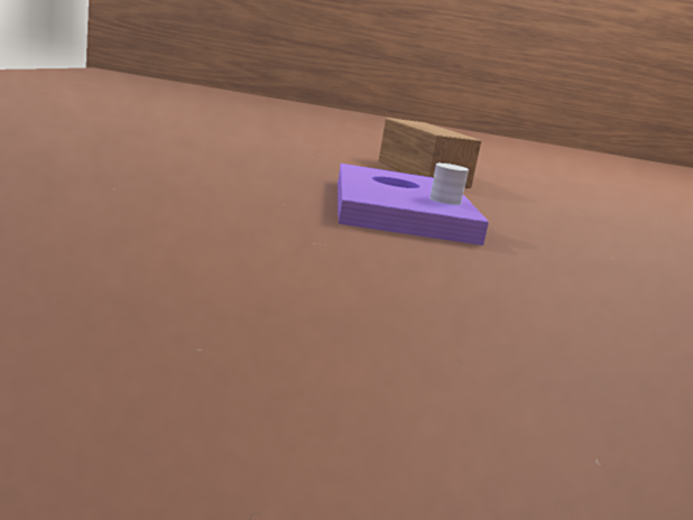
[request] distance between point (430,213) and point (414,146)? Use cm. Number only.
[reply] 20
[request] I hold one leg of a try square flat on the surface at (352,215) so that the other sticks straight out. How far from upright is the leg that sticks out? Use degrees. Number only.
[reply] 90
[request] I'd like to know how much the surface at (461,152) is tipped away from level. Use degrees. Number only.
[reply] 90
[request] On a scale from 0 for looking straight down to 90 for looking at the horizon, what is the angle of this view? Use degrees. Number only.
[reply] 73
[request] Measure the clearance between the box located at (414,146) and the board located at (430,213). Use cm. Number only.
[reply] 5
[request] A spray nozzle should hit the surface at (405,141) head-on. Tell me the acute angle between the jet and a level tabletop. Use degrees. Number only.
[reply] 0
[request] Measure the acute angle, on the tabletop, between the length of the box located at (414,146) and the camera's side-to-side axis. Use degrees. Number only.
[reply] 68
